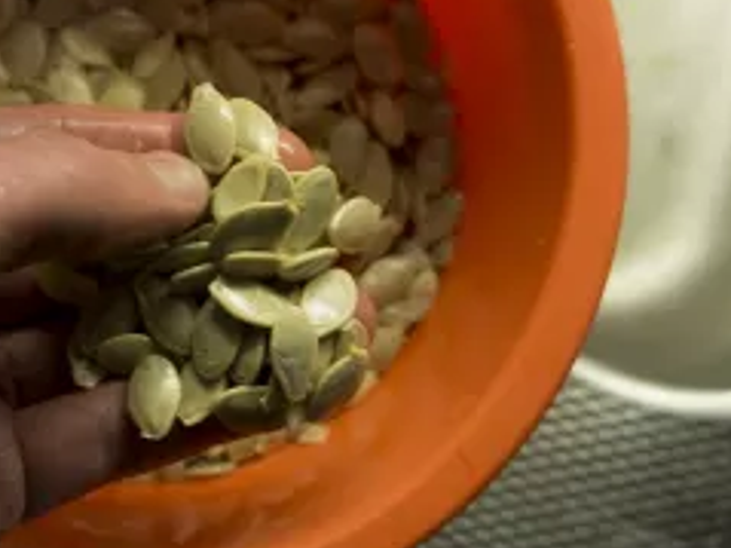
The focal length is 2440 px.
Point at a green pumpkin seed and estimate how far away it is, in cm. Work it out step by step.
Pixel: (209, 130)
Edge pixels: (206, 84), (215, 172)
Apparent span = sqrt((215 - 206)**2 + (172 - 84)**2) = 88 px
Real span ~ 1.8 cm
Distance from the camera = focal length * real span / apparent span = 2440 * 1.8 / 88 = 49.9 cm
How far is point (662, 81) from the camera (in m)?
0.588
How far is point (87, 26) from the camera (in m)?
0.560
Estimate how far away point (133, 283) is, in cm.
49.6
